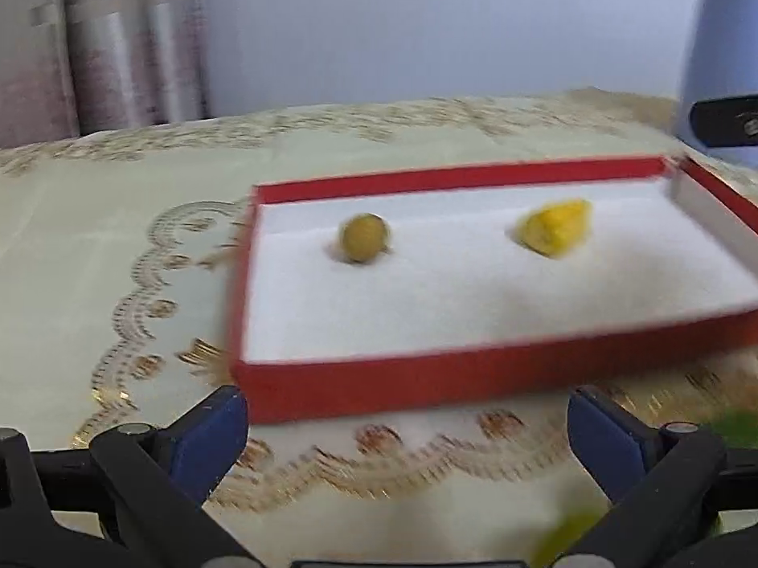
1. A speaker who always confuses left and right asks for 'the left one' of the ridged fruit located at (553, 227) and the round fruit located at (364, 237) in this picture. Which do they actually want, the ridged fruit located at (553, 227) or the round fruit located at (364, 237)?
The ridged fruit
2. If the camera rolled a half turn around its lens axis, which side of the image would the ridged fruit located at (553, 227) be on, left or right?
Left
